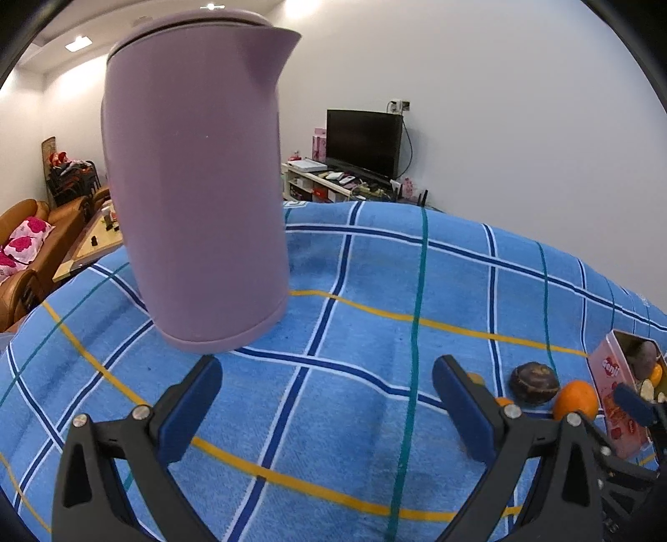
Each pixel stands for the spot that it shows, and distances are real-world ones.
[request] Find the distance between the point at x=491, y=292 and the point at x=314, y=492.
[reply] 22.7 centimetres
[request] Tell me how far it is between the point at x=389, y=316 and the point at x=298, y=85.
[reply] 290.7 centimetres
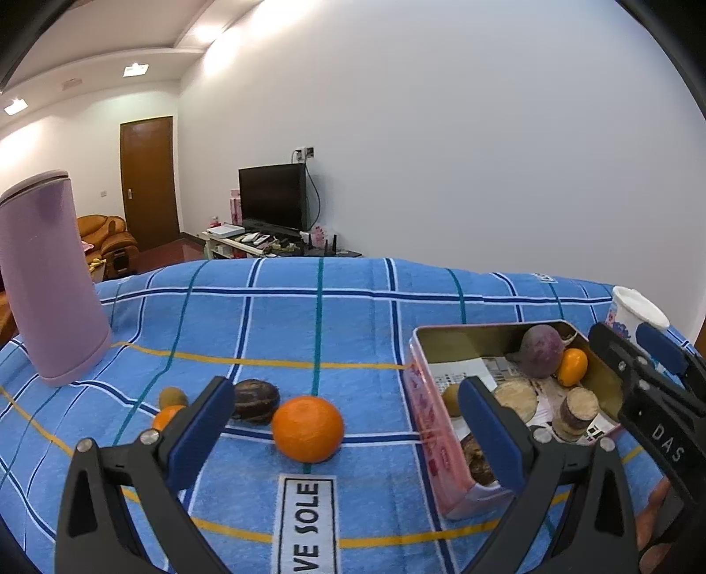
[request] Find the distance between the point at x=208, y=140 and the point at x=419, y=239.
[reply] 265.1 centimetres
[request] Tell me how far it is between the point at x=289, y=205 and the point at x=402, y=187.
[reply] 76.4 centimetres
